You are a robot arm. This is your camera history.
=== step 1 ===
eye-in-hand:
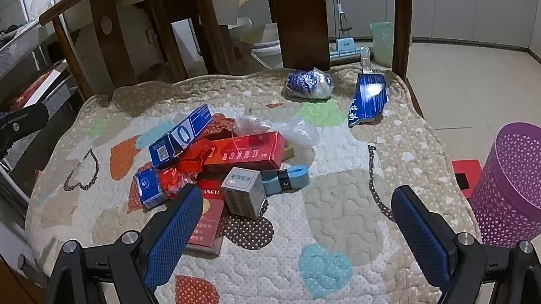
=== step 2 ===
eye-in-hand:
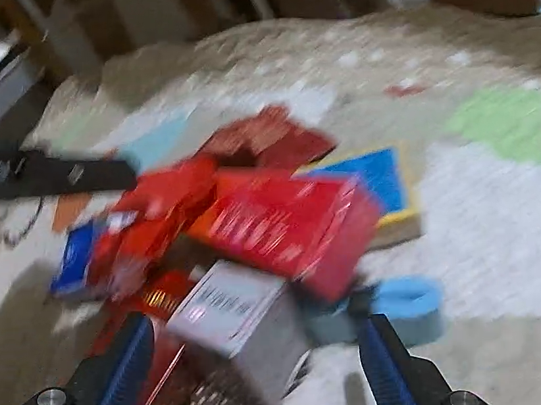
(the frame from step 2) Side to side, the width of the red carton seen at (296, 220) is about 4.1 centimetres.
